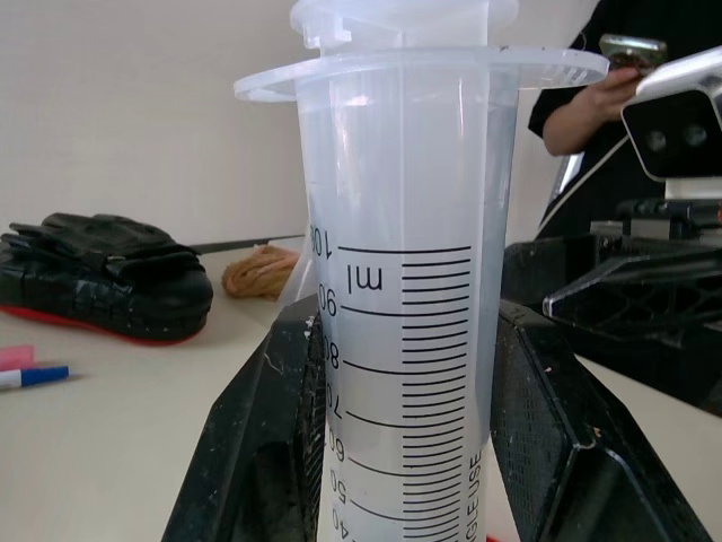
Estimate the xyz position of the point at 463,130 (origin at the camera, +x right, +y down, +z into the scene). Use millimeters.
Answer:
(16, -21, 66)

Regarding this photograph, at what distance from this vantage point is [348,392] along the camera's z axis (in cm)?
8.2

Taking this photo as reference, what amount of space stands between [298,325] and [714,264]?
0.13 meters

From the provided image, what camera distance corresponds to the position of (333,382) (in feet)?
0.28

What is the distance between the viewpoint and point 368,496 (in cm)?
8.8

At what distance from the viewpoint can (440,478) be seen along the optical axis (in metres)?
0.08

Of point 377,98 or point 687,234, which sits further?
point 687,234

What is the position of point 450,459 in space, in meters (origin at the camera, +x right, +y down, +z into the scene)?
(0.017, 0.035, 0.083)

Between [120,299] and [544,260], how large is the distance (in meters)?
0.38

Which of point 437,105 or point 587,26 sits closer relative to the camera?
point 437,105

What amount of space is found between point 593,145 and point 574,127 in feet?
0.17

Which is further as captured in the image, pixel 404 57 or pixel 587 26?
pixel 587 26

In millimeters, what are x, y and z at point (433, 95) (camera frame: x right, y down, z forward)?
(11, -26, 64)

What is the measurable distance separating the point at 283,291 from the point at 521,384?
47.8 cm

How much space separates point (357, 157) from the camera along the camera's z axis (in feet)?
0.22

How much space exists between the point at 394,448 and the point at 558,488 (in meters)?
0.03

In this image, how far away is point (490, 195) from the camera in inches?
2.73

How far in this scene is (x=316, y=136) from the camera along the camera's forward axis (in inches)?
2.81

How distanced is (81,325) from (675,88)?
0.48 m

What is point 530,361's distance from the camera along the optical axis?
0.223 ft

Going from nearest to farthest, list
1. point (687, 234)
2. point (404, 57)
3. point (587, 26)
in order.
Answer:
point (404, 57) → point (687, 234) → point (587, 26)

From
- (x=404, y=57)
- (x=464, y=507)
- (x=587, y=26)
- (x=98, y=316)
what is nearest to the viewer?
(x=404, y=57)

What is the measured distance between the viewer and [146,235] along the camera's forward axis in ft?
1.67
